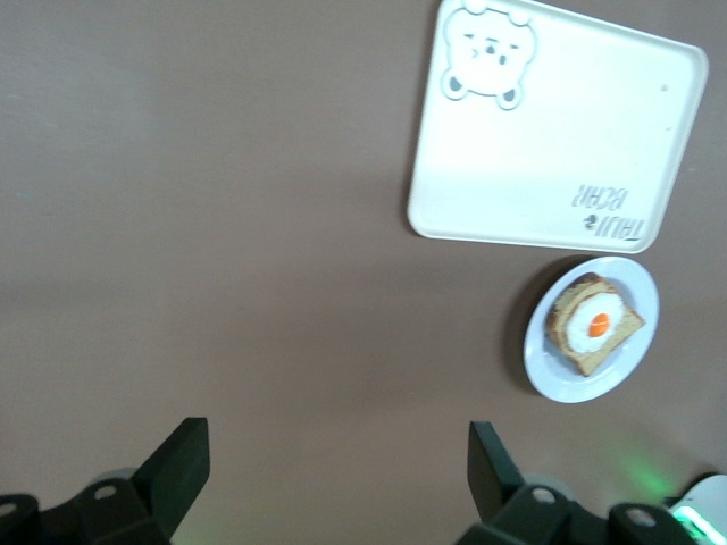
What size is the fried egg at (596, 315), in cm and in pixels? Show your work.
Physical span ≈ 9.0 cm
Edge pixels: (576, 351), (611, 292)
Span in pixels = sqrt((611 - 576)^2 + (351 - 292)^2) = 69 px
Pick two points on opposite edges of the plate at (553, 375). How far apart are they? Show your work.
Physical span ≈ 22.3 cm
Edge pixels: (534, 386), (648, 272)
Span in pixels = sqrt((648 - 534)^2 + (386 - 272)^2) = 161 px
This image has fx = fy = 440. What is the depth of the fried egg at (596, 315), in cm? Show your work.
Distance from the camera = focal length * physical span / span in pixels = 440 * 9.0 / 69 = 57.4 cm
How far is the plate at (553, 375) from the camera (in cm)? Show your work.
Distance from the camera = focal length * physical span / span in pixels = 440 * 22.3 / 161 = 60.9 cm
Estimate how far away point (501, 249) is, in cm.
56.5
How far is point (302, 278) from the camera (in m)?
0.501
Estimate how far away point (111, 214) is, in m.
0.426
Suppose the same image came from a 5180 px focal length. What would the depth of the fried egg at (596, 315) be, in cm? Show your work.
Distance from the camera = focal length * physical span / span in pixels = 5180 * 9.0 / 69 = 675.7 cm
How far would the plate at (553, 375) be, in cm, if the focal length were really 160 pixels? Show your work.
Distance from the camera = focal length * physical span / span in pixels = 160 * 22.3 / 161 = 22.2 cm
